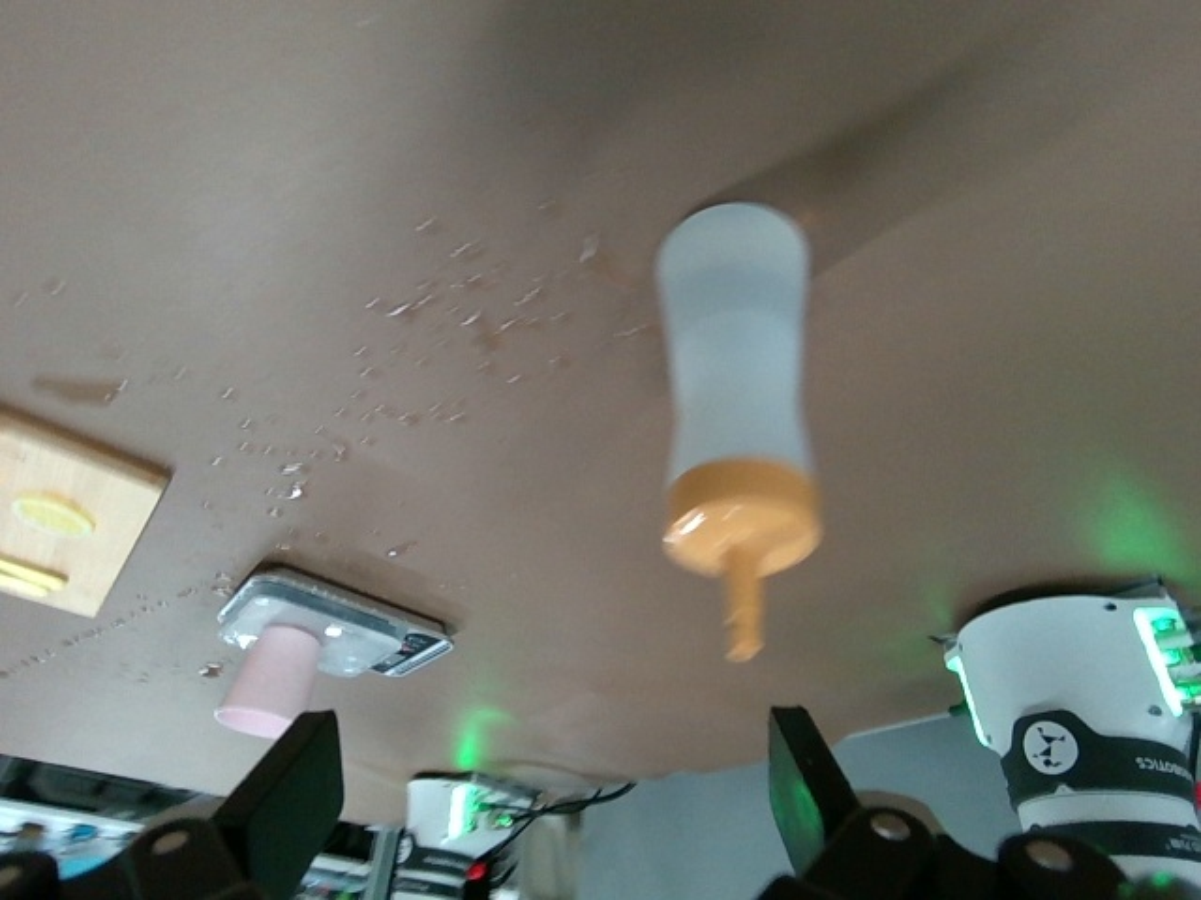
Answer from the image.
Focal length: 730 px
Question: 4 cm of clearance, enough for the pink cup? Write 1 for yes and 0 for no.
Answer: 0

